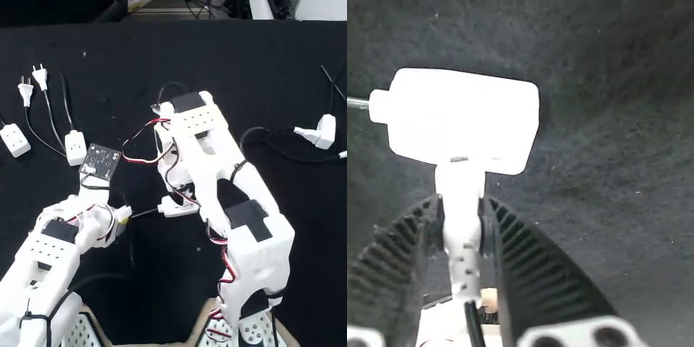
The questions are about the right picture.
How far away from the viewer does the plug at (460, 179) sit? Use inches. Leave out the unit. 5.0
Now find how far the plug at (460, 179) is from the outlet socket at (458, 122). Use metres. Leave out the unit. 0.019
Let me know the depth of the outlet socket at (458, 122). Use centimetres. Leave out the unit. 12.6
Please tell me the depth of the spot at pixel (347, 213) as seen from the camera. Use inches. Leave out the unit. 7.3
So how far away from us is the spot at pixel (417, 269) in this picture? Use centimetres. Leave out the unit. 9.7
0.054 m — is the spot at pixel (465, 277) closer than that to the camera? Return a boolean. False
